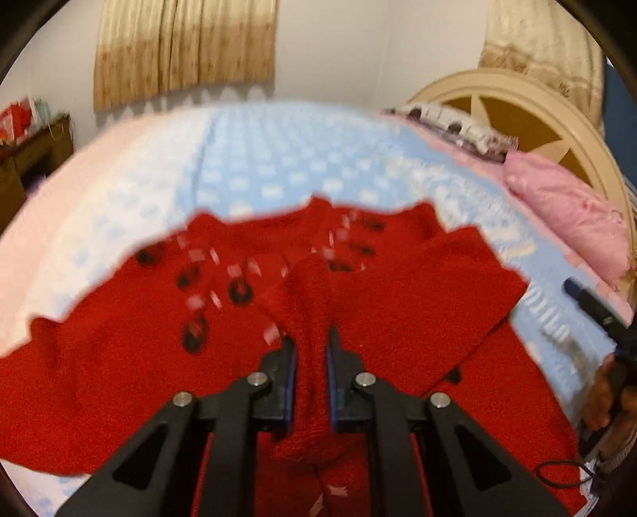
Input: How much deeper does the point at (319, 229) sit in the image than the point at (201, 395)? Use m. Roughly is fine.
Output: 0.13 m
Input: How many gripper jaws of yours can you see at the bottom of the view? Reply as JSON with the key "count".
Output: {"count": 2}
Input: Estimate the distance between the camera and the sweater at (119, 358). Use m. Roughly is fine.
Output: 0.13 m
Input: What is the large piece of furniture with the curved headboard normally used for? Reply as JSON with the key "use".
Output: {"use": "sleeping"}
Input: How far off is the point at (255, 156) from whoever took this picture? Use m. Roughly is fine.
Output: 0.41 m
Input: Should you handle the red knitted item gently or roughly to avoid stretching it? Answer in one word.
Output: Gently
